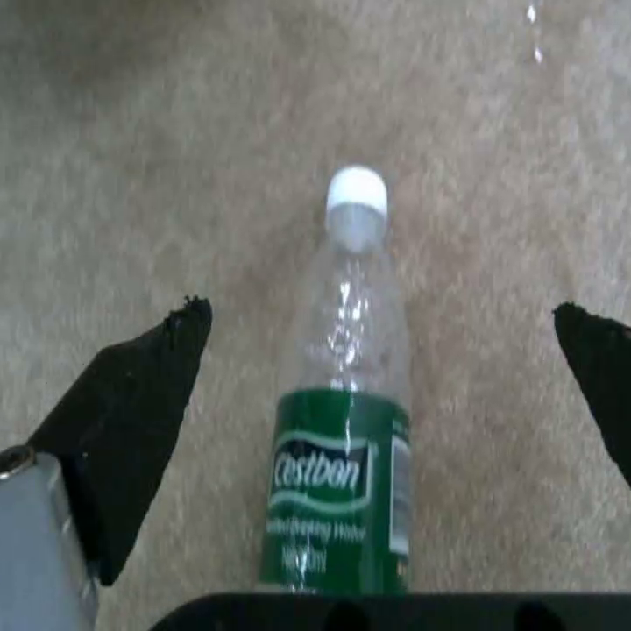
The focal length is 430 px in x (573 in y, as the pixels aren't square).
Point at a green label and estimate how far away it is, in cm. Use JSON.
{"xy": [337, 515], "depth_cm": 15.2}
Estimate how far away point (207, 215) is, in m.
0.25
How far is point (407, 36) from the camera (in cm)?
31.0
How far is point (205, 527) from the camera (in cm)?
20.4
